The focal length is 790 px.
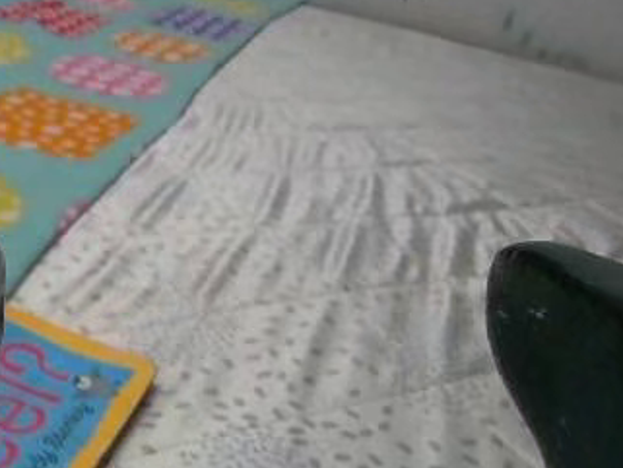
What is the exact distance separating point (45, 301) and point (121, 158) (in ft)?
0.734

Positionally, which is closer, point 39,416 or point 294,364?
point 39,416

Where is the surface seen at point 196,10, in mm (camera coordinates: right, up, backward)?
(-169, 330, -1144)

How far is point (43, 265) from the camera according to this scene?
0.459 m

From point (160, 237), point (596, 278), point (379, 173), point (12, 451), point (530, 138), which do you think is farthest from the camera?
point (530, 138)

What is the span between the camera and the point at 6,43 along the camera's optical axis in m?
0.815

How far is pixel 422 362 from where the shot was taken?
18.47 inches

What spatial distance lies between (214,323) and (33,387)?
12.5 cm

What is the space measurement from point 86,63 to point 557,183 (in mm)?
506

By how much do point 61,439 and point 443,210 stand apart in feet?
1.435

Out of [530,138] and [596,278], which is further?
[530,138]

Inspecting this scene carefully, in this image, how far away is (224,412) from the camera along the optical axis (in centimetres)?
38.4

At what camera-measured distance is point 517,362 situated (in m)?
0.101

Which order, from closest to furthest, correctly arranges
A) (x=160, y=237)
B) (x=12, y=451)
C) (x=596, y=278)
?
(x=596, y=278)
(x=12, y=451)
(x=160, y=237)

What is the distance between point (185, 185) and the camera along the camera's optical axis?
2.018 ft

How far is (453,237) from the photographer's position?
644 mm

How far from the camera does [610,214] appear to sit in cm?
78.7

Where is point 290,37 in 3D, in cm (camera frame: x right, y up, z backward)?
(-3.3, 28.9, -116.1)

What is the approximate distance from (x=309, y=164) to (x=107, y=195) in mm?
215

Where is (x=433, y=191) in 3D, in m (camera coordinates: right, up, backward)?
(0.107, 0.038, -0.729)

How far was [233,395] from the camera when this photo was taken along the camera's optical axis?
0.397m

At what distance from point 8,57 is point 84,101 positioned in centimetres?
13.0

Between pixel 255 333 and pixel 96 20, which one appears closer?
pixel 255 333
